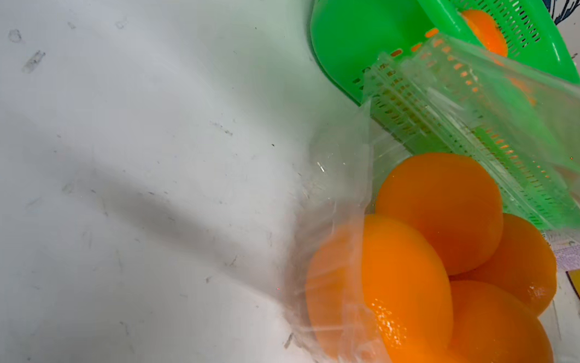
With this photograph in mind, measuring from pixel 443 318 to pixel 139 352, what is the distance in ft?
0.427

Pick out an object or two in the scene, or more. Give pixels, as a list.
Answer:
- container [554, 125]

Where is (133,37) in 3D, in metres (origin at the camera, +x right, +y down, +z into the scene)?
(-0.076, -0.064, 0.179)

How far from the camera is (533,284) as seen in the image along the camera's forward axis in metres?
0.219

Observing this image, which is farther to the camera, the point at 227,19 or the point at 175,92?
the point at 227,19

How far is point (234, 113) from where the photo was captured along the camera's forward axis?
20.6 centimetres

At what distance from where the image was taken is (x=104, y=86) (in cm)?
16.1

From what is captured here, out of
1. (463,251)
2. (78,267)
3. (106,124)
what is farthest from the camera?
(463,251)

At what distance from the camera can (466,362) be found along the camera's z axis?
0.182m

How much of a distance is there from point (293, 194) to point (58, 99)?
12.2 centimetres

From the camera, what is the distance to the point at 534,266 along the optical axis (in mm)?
223

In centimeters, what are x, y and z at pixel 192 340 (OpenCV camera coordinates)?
(-4.0, 6.2, 14.8)

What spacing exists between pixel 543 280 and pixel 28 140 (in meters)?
0.274

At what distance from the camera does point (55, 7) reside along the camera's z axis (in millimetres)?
159

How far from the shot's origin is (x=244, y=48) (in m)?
0.230

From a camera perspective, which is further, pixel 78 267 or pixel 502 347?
pixel 502 347

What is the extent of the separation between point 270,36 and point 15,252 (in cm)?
19.0

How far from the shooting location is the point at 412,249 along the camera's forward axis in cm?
16.9
